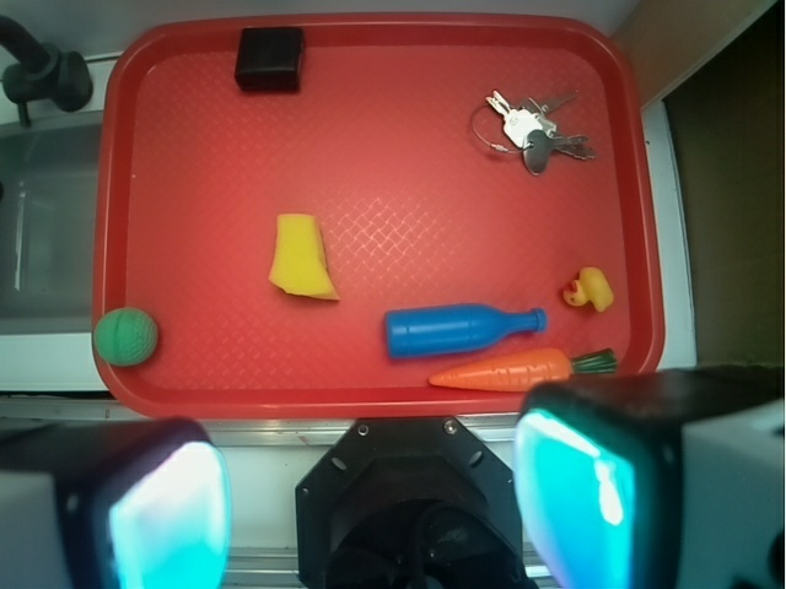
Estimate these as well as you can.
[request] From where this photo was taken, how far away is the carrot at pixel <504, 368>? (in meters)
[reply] I'd estimate 0.262 m.
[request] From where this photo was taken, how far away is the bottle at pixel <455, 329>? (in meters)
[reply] I'd estimate 0.257 m.
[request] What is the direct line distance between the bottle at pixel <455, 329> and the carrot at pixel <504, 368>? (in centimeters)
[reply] Best guess: 4.3 cm.
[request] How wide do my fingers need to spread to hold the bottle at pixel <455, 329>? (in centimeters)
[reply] 3.0 cm wide.
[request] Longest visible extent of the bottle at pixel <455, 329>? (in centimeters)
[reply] It's about 10.8 cm long.
